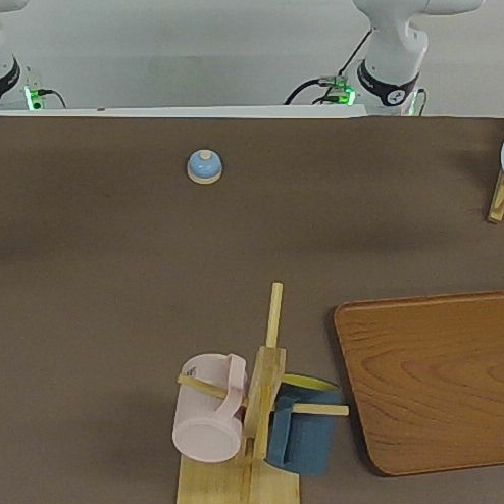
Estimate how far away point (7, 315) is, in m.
0.985
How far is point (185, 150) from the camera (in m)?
1.195
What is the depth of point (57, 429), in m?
0.879
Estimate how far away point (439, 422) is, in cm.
88.6
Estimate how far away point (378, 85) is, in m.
1.304
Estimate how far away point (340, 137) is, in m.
1.222
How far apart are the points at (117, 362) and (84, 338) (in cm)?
6.7
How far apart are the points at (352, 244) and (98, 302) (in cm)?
44.1
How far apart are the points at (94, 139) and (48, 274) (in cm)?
31.3
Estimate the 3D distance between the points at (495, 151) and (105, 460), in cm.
90.2
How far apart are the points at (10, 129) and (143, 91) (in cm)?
84.2
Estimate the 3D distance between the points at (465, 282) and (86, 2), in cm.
124.6
